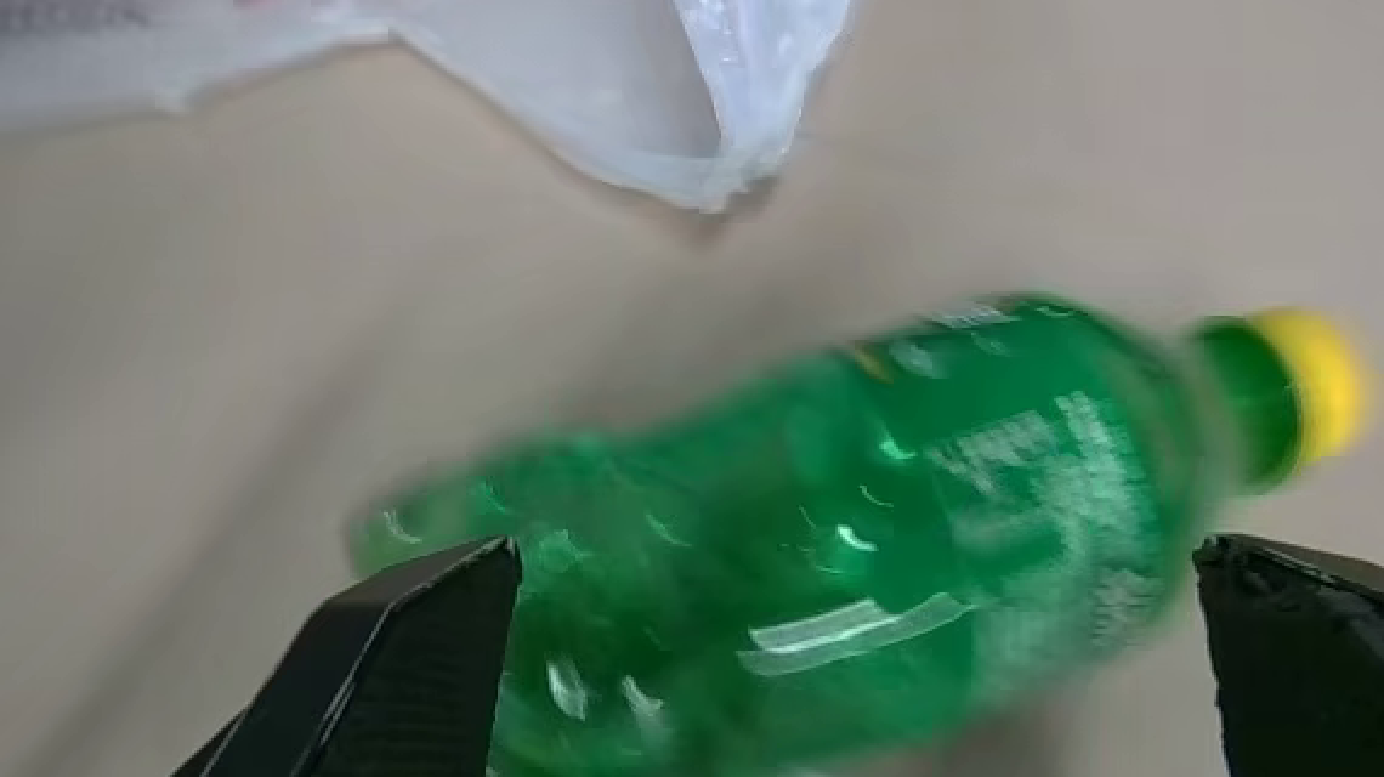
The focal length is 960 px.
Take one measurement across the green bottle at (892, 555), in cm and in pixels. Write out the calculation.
Actual size ≈ 5.6 cm
Edges: (820, 353), (955, 730)
Size in pixels = √((955 - 820)² + (730 - 353)²) = 400 px
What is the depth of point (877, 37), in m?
0.239
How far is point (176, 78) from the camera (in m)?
0.227
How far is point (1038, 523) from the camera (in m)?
0.125
